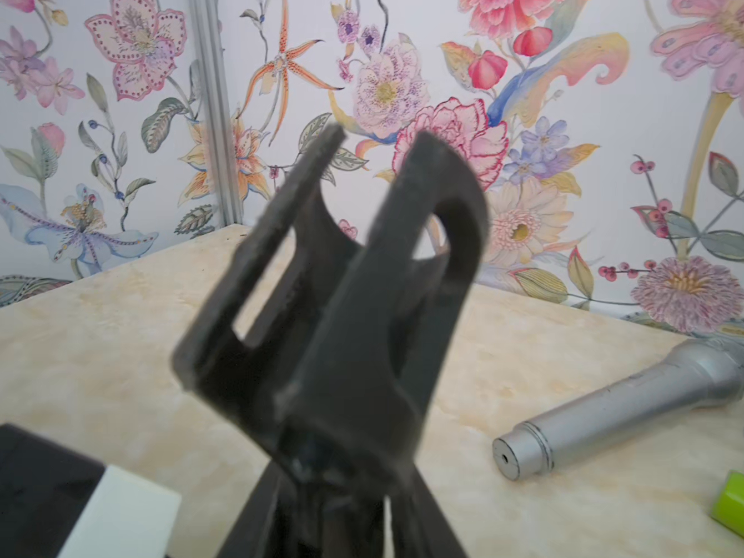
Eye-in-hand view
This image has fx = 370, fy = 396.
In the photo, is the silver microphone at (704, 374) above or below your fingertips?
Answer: above
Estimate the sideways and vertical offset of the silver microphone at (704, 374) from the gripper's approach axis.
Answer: right by 28.1 cm / down by 10.7 cm
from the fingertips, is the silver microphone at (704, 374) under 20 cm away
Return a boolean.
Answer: false
